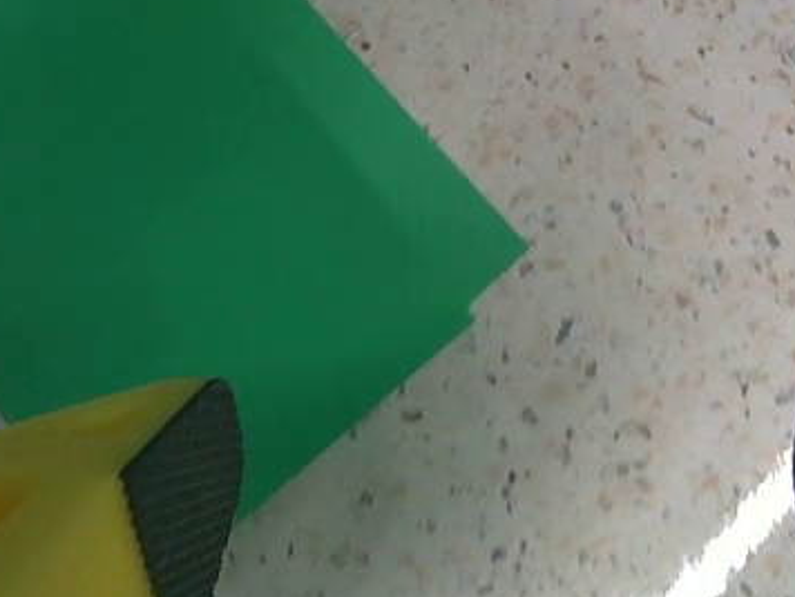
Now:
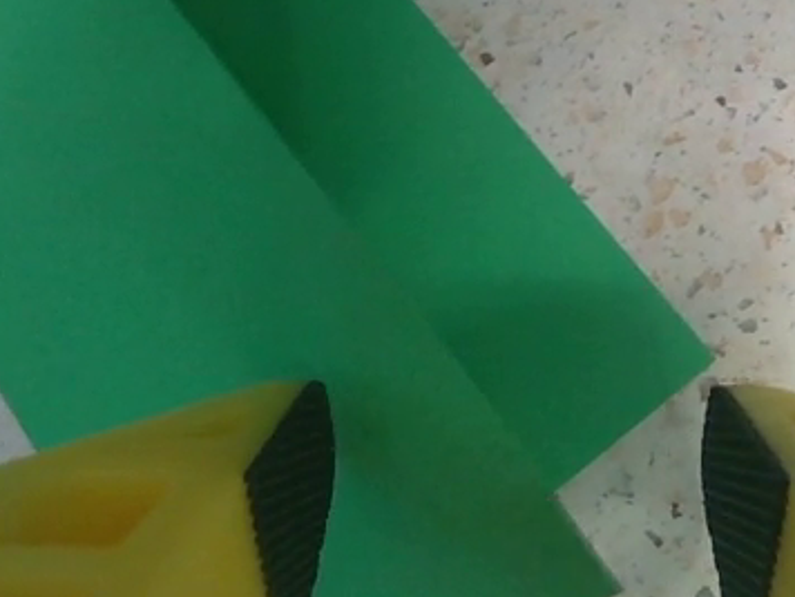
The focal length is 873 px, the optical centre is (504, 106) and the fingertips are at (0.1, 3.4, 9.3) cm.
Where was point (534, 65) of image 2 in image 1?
[400, 51]
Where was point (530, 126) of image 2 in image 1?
[398, 92]
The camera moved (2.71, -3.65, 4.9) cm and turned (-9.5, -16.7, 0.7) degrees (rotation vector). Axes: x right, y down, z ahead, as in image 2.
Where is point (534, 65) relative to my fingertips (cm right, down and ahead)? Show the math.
In image 1: (400, 51)
Lens distortion: small
Without the rotation = (400, 51) rotated by (9.5, 16.7, -0.7) degrees = (656, -100)
Disparity in y = -100 - 65 = -165 px
Pixels from centre = -100 - 106 = -206 px
Depth = (focal length × move down - pixels from centre × move ahead) / disparity = (873 × (-3.65) - (-206) × 4.9) / (-165) = (-3186.45 - (-1009.4)) / (-165) = -2177.05 / (-165) = 13.2 cm
Right of the camera = (x - centre x) × depth / focal length = (534 - 504) × 13.2 / 873 = 0.5 cm
Down from the camera = (y - centre y) × depth / focal length = (65 - 106) × 13.2 / 873 = -0.6 cm
From the fingertips = (right, down, depth) - fingertips = (0.5, -0.6, 13.2) - (0.1, 3.4, 9.3) = (0.4, -4.0, 3.9) cm
Would the fingertips close on that exact spot? no
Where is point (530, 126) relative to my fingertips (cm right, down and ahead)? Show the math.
In image 1: (398, 92)
Lens distortion: small
Without the rotation = (398, 92) rotated by (9.5, 16.7, -0.7) degrees = (654, -56)
Disparity in y = -56 - 126 = -182 px
Pixels from centre = -56 - 106 = -162 px
Depth = (focal length × move down - pixels from centre × move ahead) / disparity = (873 × (-3.65) - (-162) × 4.9) / (-182) = (-3186.45 - (-793.8)) / (-182) = -2392.65 / (-182) = 13.1 cm
Right of the camera = (x - centre x) × depth / focal length = (530 - 504) × 13.1 / 873 = 0.4 cm
Down from the camera = (y - centre y) × depth / focal length = (126 - 106) × 13.1 / 873 = 0.3 cm
From the fingertips = (right, down, depth) - fingertips = (0.4, 0.3, 13.1) - (0.1, 3.4, 9.3) = (0.3, -3.1, 3.8) cm
Would the fingertips close on that exact spot? no
